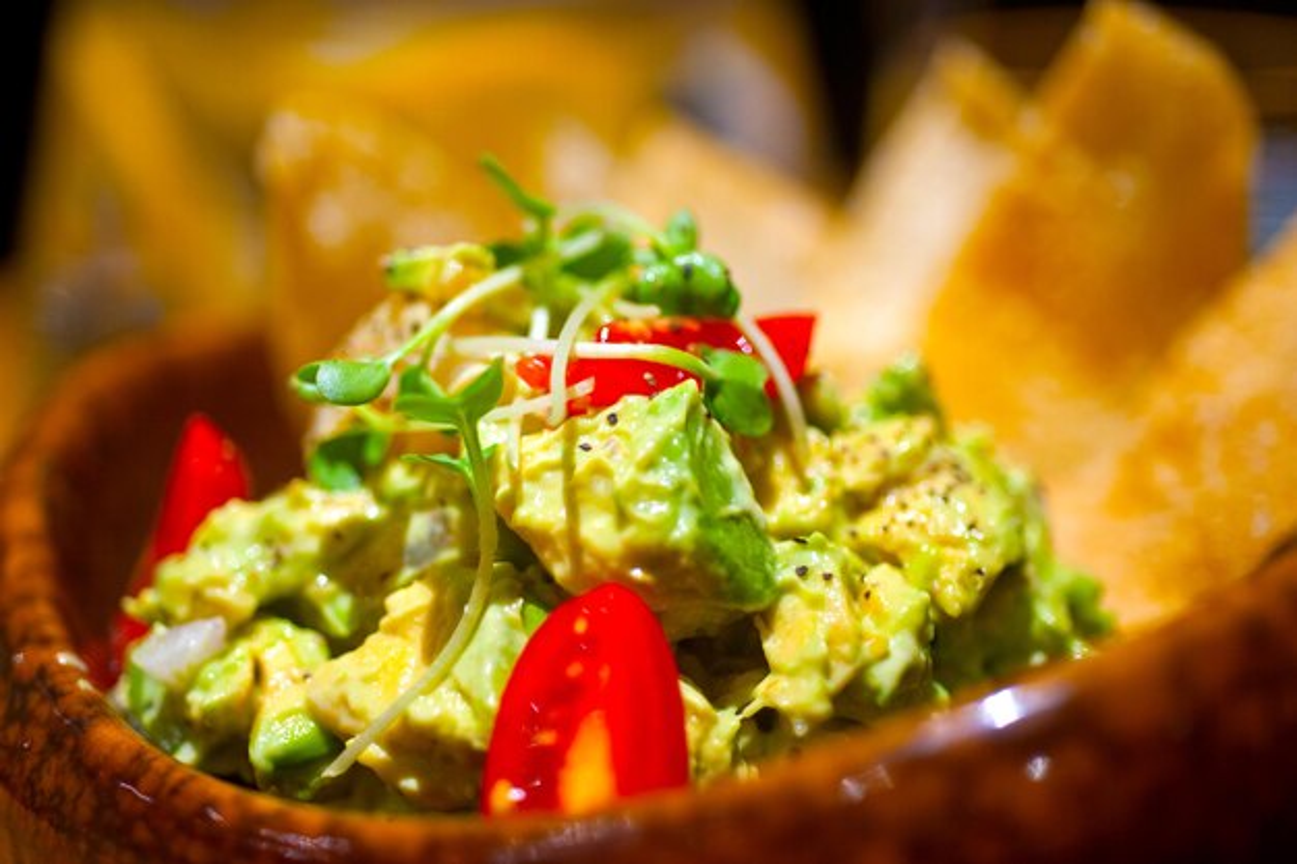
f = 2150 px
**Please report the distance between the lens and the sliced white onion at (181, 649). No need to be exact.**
22 cm

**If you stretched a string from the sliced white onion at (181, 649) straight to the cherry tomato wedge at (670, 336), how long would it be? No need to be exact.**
6 cm

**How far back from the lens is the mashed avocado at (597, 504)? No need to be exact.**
20 cm

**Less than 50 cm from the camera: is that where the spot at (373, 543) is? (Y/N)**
Y

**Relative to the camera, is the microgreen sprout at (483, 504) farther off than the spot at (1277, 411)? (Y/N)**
N

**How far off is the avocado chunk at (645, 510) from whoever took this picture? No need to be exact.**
20 cm

